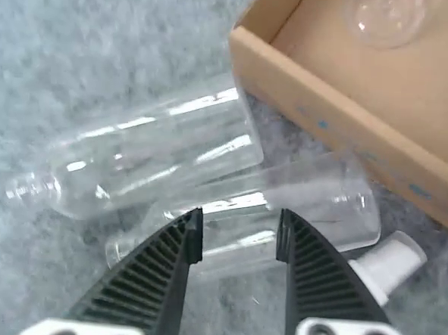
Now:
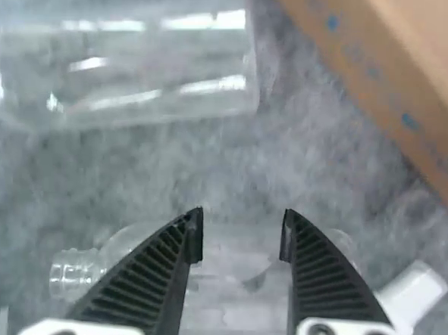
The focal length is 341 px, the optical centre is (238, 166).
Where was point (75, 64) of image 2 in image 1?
[114, 158]
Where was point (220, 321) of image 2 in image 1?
out of view
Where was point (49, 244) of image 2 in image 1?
out of view
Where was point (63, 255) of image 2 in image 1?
out of view
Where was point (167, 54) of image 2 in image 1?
[184, 134]
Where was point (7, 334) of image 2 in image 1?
out of view
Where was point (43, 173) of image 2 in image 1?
hidden
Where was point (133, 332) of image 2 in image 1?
on the gripper
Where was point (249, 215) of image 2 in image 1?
hidden
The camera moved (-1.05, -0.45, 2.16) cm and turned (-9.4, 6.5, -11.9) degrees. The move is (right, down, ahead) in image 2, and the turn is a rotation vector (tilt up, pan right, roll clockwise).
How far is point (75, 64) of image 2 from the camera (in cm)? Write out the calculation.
Same point in image 1: (114, 158)
Lens distortion: small
Without the rotation = (114, 158) rotated by (9.4, -6.5, 11.9) degrees = (75, 68)
Disparity in y = 68 − 64 = 4 px, too small to triangulate
Estimated depth ≈ 15.1 cm
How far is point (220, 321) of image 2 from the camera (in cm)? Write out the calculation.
Same point in image 1: out of view, so can't triangulate
Estimated depth ≈ 15.9 cm
